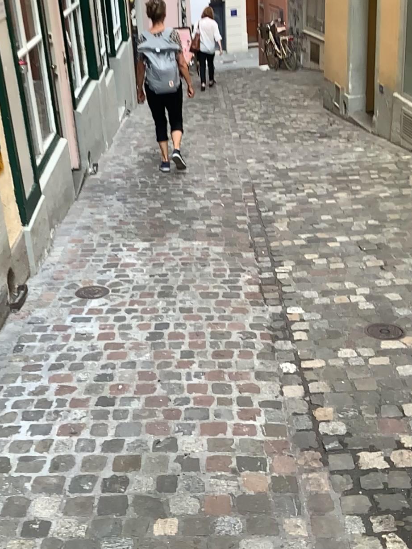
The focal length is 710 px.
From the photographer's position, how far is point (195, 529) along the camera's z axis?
7.27 ft

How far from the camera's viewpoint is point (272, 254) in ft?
15.1

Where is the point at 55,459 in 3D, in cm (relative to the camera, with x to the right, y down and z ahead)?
(-54, 65, 255)

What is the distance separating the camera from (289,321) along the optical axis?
3.65 metres

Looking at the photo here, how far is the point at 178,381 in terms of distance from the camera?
3.09m

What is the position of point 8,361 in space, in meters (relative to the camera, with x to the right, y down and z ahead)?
(-0.91, 0.40, 3.25)

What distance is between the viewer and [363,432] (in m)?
2.68

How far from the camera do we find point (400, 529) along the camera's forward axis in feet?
7.22

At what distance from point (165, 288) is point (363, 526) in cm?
212

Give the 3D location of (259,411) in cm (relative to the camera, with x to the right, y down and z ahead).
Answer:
(21, 54, 285)

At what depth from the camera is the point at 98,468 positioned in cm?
250

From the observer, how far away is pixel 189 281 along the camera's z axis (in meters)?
4.19

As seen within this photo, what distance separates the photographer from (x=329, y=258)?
178 inches
